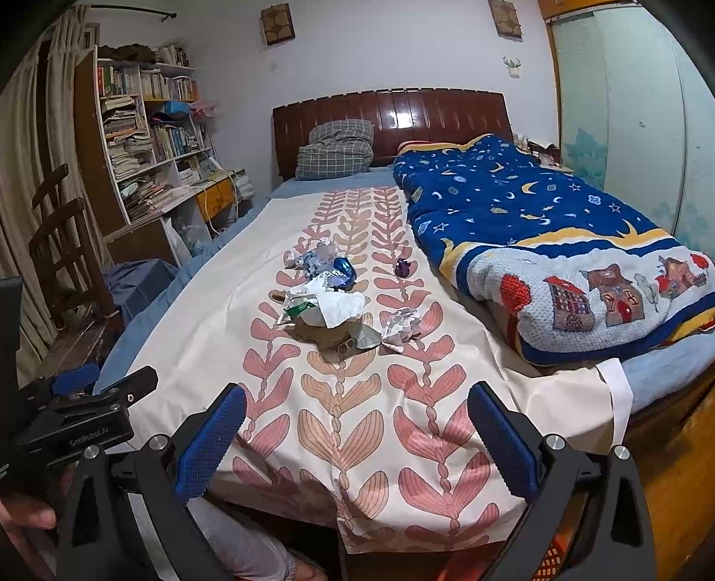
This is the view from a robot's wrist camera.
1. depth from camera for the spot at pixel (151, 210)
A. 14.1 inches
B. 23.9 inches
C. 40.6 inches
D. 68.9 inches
C
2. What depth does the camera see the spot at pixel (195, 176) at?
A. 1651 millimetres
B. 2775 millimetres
A
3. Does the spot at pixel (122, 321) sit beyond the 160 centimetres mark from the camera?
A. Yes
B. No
B
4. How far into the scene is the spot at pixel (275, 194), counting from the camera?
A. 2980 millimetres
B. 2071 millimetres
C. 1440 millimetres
C
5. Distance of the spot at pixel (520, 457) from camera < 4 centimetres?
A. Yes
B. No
B
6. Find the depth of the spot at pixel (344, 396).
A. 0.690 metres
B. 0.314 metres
B
